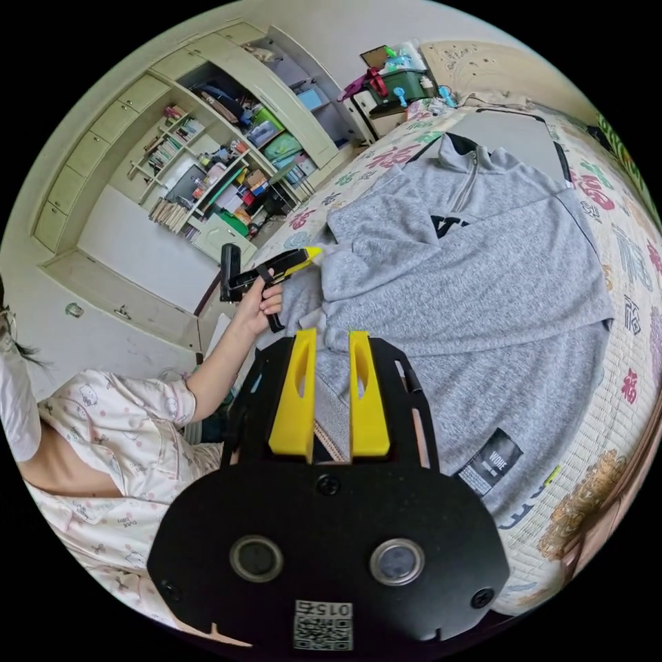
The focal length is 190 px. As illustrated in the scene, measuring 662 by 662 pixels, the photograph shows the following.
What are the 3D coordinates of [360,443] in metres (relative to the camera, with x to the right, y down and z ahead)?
(0.010, 0.037, 0.061)

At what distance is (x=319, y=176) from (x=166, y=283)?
10.597 ft

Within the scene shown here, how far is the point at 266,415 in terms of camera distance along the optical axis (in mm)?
69

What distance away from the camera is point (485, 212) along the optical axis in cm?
34.3

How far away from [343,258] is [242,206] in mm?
3300

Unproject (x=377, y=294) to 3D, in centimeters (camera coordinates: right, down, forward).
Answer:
(9.9, -9.2, 41.0)

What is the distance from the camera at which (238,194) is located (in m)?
2.453

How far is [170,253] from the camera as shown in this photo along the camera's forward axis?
8.065ft

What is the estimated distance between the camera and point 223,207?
244.5cm

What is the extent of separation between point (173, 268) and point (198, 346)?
1.488m

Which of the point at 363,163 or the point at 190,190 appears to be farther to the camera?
the point at 190,190

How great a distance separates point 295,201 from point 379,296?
3.068 m

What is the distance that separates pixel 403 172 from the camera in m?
0.589

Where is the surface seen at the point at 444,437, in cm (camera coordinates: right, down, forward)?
(18.0, 16.0, 25.6)

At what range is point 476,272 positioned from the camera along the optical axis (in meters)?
0.311

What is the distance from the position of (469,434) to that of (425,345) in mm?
170

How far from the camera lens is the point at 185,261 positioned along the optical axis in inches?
106.42

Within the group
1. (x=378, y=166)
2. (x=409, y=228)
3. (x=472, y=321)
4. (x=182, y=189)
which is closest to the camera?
(x=472, y=321)

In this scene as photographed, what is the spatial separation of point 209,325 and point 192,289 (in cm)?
89.0

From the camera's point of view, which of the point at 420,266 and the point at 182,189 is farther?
the point at 182,189

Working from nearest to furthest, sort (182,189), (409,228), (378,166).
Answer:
(409,228) < (378,166) < (182,189)

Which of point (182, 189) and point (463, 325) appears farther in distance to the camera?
point (182, 189)

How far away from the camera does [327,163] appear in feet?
8.132
